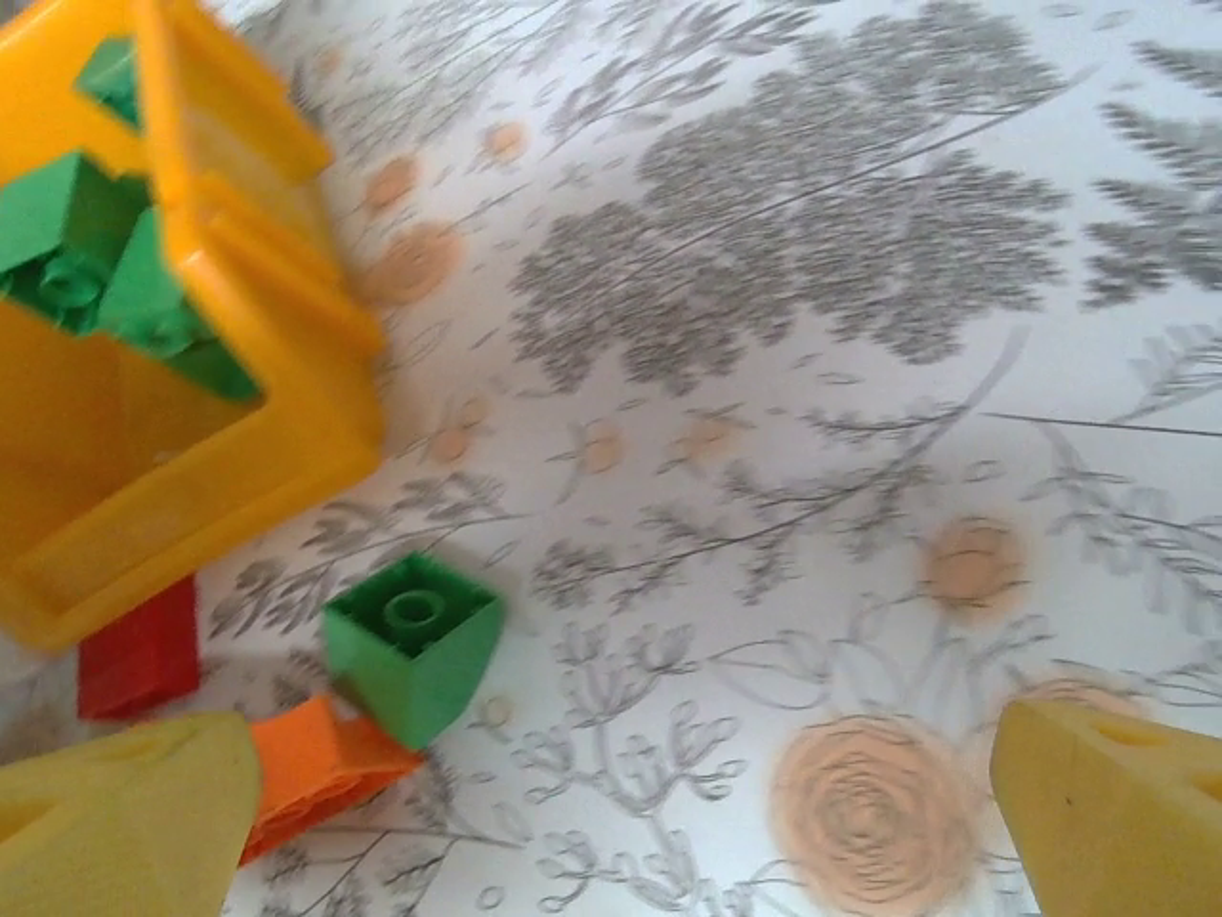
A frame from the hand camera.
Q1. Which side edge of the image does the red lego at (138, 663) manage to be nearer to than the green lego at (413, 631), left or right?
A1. Left.

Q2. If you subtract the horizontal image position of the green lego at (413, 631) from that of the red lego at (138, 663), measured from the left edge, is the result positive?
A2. No.

